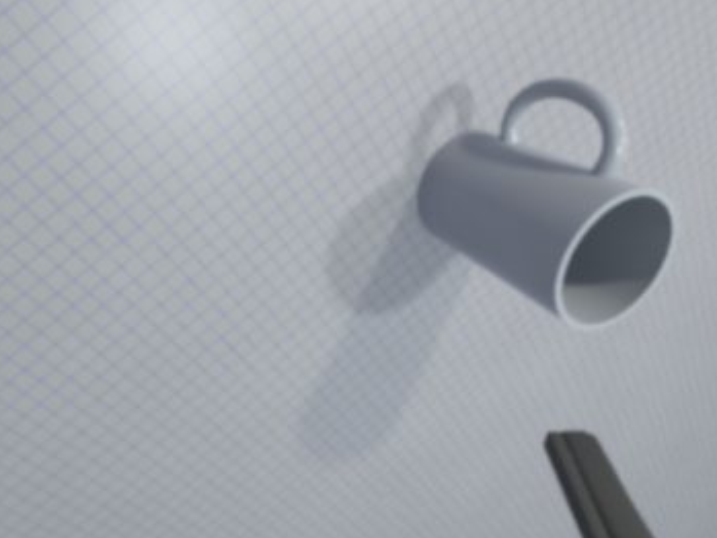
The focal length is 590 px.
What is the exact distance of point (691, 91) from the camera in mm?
420

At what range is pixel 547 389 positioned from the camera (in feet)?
1.626

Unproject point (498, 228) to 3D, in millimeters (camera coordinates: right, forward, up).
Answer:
(66, 293, 19)

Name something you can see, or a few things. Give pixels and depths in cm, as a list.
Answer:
- mug (547, 212): 27.2 cm

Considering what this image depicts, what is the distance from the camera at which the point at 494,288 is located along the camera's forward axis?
1.362 feet

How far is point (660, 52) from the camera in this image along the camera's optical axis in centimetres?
39.2

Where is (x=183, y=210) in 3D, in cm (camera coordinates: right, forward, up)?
(-8.8, 28.8, 2.9)

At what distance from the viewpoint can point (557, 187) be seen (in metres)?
0.277

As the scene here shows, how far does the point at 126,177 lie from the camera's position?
10.56 inches

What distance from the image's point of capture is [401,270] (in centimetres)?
37.0

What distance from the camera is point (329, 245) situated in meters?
0.337
